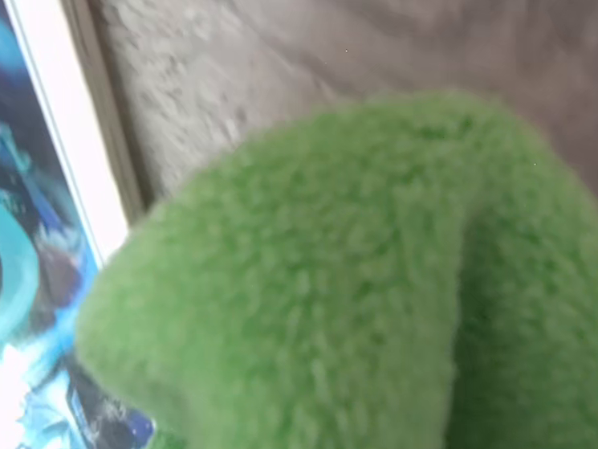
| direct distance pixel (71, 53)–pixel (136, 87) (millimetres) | 13 |
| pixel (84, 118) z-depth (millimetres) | 104 |
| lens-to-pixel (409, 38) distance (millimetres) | 74 |
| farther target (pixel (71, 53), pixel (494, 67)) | pixel (71, 53) |
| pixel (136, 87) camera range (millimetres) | 102 |
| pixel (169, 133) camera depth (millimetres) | 102 |
